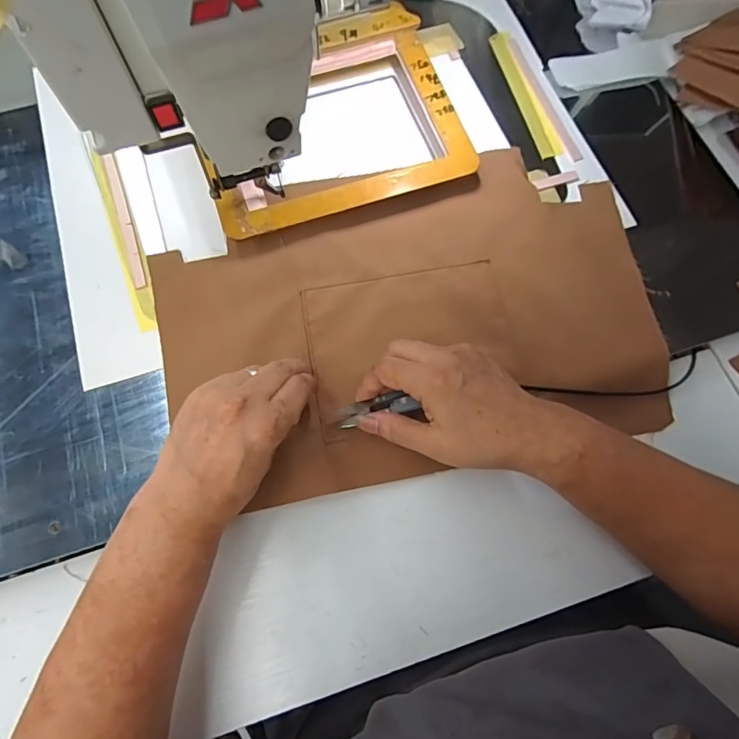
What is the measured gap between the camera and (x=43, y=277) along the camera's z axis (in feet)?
1.378

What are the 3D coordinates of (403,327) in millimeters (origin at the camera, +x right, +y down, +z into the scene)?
(29, -34, 402)

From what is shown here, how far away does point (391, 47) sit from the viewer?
48.2cm

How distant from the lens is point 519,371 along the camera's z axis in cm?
39.0

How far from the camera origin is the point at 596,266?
1.383ft

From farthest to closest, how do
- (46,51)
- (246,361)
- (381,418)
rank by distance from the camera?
(246,361) → (381,418) → (46,51)

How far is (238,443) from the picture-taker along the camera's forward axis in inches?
11.22

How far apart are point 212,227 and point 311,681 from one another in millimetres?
384

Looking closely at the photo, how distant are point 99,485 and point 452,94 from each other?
49.4cm

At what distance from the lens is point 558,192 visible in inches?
17.98

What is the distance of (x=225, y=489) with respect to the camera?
0.291 metres

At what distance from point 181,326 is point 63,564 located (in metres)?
0.208

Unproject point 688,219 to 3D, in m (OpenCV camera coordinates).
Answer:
(0.349, -0.163, 0.533)

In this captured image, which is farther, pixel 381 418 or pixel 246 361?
pixel 246 361

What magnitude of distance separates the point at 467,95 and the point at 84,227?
39.6cm

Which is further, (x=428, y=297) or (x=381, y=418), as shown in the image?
(x=428, y=297)

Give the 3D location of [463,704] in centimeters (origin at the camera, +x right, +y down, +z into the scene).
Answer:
(4.6, 16.4, 22.2)

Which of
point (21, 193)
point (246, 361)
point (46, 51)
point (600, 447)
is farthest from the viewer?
point (21, 193)

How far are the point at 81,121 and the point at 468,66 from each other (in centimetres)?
40.2

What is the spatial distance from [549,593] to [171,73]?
0.422 metres

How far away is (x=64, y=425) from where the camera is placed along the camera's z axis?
1.211 feet

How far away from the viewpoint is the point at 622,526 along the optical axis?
0.305m
